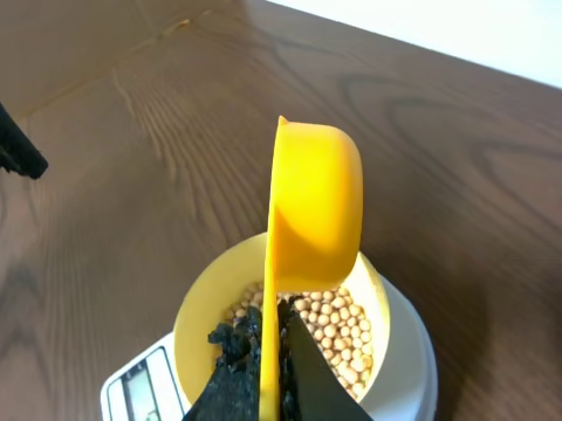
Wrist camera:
farther from viewpoint point (358, 392) vs point (16, 188) ... point (16, 188)
greater camera distance (point (152, 78), point (192, 184)) ... point (152, 78)
farther target (point (238, 400), point (76, 104)) ... point (76, 104)
point (335, 94) z distance from camera (centimetres) ... 47.4
d(point (358, 392), point (238, 400)) (centimetres) ... 16.0
point (76, 104) to point (335, 94) dist (centimetres) ... 52.3
